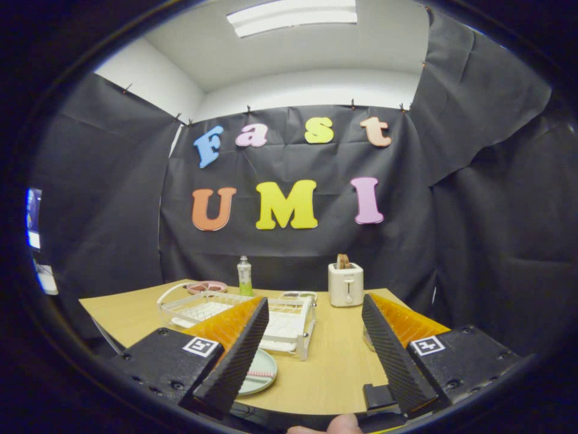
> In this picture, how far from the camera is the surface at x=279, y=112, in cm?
~123.3cm
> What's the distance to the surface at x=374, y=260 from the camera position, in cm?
~94.6cm
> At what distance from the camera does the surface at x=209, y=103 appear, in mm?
~1590mm
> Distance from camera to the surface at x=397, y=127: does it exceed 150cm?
no
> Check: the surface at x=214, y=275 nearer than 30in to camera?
no
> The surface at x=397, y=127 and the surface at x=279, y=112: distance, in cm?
~85.1cm
